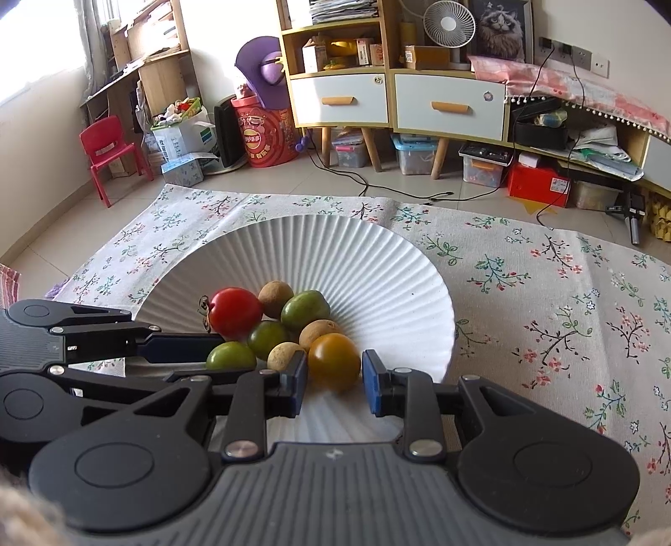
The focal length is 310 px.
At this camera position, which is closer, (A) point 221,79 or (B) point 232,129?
(B) point 232,129

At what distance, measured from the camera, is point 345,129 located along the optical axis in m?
1.098

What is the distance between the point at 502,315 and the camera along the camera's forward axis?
206 mm

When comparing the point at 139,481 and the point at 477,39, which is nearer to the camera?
the point at 139,481

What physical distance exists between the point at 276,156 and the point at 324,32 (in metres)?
0.599

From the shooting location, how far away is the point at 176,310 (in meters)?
0.210

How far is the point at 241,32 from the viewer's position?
3.632 ft

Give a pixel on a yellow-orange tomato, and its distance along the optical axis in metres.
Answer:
(334, 360), 0.156 metres

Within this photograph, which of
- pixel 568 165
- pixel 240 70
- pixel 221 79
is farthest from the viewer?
pixel 221 79

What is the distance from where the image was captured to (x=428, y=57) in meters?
0.755

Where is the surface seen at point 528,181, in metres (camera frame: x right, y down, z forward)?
(0.664, -0.352, 0.866)

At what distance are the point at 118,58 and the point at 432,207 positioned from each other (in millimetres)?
2529

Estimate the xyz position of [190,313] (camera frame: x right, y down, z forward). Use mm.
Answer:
(-105, 21, 214)

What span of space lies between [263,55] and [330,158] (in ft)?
1.753

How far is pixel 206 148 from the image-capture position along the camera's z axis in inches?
56.17

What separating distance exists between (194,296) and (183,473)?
19.7 centimetres

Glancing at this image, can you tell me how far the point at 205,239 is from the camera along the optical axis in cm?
32.8

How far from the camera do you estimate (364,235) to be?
240mm
